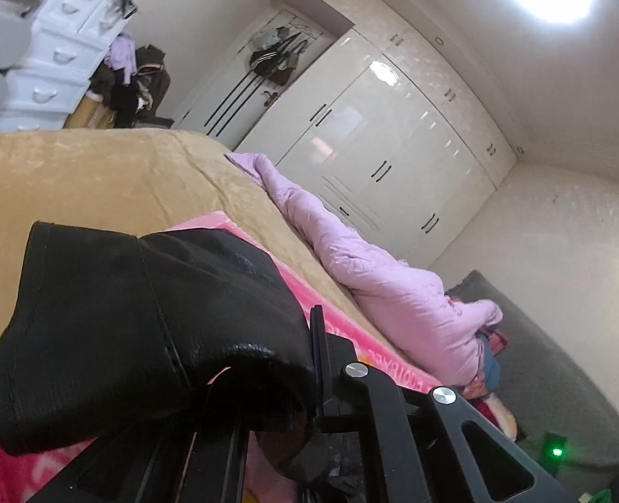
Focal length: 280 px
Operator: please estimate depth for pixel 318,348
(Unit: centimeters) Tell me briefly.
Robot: In camera coordinates, pixel 318,348 has a depth of 8.8 centimeters.
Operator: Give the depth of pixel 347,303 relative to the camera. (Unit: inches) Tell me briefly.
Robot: Looking through the camera, pixel 347,303 is about 39.1 inches away.
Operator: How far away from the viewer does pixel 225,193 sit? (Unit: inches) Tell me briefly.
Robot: In this image, the depth of pixel 225,193 is roughly 35.5 inches.
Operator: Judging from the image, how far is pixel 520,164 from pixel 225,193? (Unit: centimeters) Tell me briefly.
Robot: The 3D distance between pixel 520,164 and pixel 225,193 comes to 341.3 centimeters.
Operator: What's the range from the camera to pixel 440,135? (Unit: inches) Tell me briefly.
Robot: From where the picture was taken, pixel 440,135 is about 99.1 inches away.
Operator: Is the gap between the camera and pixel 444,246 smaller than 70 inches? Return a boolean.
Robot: False
